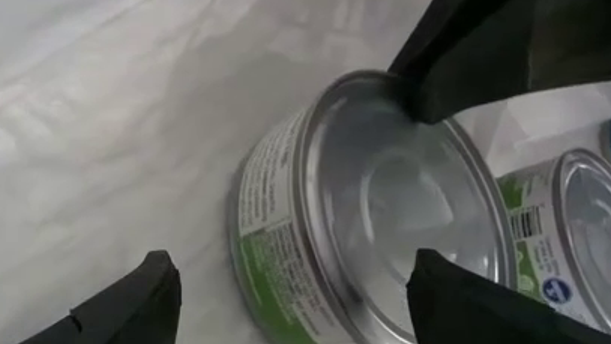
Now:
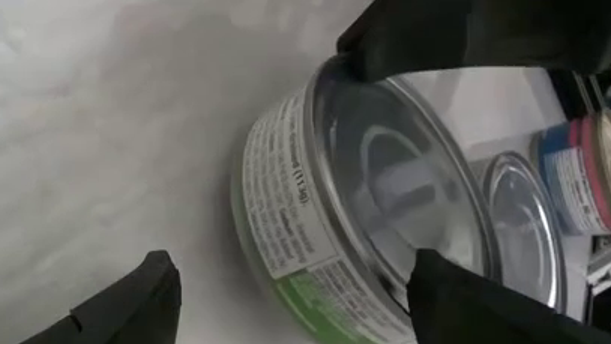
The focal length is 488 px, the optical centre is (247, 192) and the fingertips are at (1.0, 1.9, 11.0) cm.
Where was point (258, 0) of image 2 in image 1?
[296, 36]
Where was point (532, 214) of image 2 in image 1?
[610, 208]
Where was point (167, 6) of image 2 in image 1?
[208, 51]
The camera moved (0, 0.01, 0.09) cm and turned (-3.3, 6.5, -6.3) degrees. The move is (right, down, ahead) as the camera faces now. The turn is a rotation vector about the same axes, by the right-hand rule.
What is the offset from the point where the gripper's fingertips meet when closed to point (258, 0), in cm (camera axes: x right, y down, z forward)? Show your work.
Same point in image 1: (296, 36)
Lens distortion: small
Without the rotation = (296, 36) rotated by (3.3, -6.5, 6.3) degrees = (260, 9)
Parallax in y = 9 - 0 = 9 px, too small to triangulate
Estimated depth ≈ 17.2 cm
Right of the camera = (x - centre x) * depth / focal length = (258 - 247) * 17.2 / 488 = 0.4 cm
Down from the camera = (y - centre y) * depth / focal length = (0 - 192) * 17.2 / 488 = -6.8 cm
Offset = (right, down, depth) - fingertips = (0.4, -6.8, 17.2) - (1.0, 1.9, 11.0) = (-0.6, -8.7, 6.2) cm
Between the fingers? no
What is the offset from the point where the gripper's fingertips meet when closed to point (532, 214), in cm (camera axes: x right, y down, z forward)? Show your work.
Same point in image 1: (610, 208)
Lens distortion: small
Without the rotation = (610, 208) rotated by (3.3, -6.5, 6.3) degrees = (528, 214)
Parallax in x = 528 - 532 = -4 px, too small to triangulate
Estimated depth ≈ 22.0 cm
Right of the camera ≈ 13.0 cm
Down from the camera ≈ 1.0 cm
Offset = (right, down, depth) - fingertips = (13.0, 1.0, 22.0) - (1.0, 1.9, 11.0) = (12.0, -0.9, 11.0) cm
Between the fingers? no
